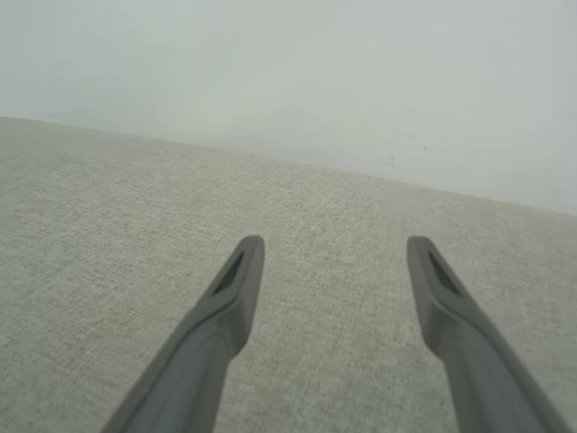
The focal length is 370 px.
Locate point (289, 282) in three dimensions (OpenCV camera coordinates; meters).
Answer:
(0.001, 0.031, 0.171)

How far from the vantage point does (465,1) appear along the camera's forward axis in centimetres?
36.3

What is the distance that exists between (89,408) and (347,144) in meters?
0.433

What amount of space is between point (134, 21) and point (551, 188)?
61.7 cm

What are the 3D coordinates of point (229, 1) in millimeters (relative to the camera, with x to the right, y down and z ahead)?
(-74, -276, 475)

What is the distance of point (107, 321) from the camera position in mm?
154

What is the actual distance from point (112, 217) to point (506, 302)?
22.1 centimetres

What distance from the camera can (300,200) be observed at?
0.824 feet

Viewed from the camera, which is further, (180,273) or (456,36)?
(456,36)

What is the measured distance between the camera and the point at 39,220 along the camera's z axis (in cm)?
22.6

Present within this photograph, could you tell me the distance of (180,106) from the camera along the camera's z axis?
1.925 feet

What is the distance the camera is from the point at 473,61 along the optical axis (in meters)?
0.385

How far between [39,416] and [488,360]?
13.7 centimetres

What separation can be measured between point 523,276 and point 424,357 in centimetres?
8.4

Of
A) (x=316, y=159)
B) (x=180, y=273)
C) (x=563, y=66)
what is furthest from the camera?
(x=316, y=159)

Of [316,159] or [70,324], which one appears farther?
[316,159]

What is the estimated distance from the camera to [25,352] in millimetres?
143

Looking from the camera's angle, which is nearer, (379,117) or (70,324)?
(70,324)

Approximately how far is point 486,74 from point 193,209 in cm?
35.7

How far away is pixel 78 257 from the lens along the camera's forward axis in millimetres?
192

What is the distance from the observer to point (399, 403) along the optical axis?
0.381 feet

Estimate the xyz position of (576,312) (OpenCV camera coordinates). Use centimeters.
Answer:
(13.2, 4.4, 14.8)

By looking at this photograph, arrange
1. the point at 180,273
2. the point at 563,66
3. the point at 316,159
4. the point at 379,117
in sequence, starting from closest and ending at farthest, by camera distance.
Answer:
1. the point at 180,273
2. the point at 563,66
3. the point at 379,117
4. the point at 316,159
